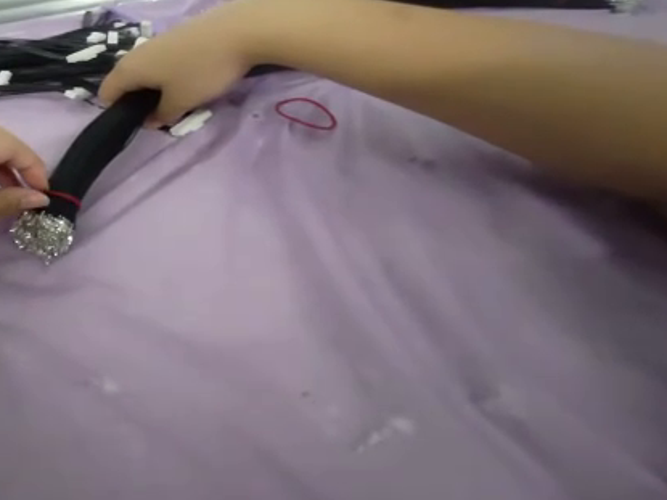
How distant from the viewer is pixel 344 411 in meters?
0.21

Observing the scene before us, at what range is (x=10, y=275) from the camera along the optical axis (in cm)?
21.6

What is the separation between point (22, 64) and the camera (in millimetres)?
343

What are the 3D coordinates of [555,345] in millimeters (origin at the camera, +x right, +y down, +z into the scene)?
(63, 36, 244)

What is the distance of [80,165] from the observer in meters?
0.25

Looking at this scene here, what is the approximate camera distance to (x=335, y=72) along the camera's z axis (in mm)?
246

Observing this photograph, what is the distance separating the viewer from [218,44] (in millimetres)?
236

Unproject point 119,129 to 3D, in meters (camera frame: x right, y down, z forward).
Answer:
(-0.103, -0.081, 0.266)

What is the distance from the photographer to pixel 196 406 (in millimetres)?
198

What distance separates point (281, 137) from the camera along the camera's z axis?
31.2cm

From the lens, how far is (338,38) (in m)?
0.23
